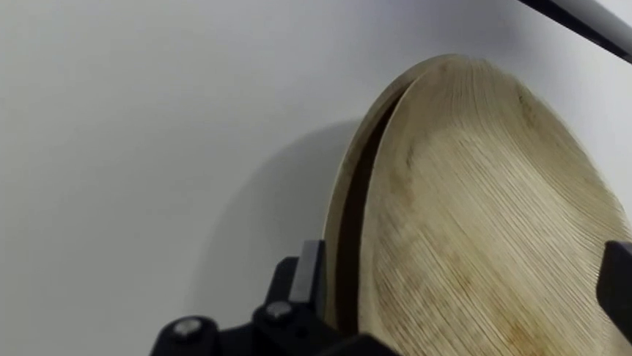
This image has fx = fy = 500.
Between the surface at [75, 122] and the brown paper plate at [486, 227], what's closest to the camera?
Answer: surface at [75, 122]
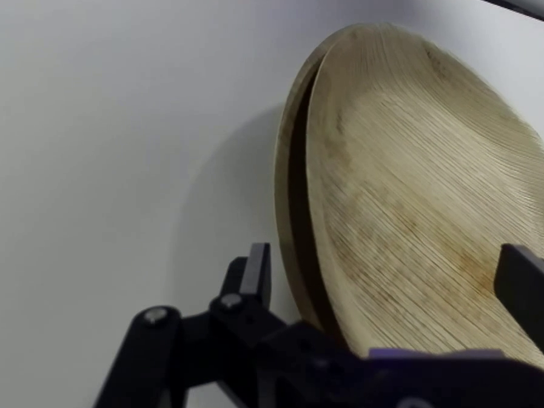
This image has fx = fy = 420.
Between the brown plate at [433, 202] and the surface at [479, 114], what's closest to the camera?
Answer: brown plate at [433, 202]
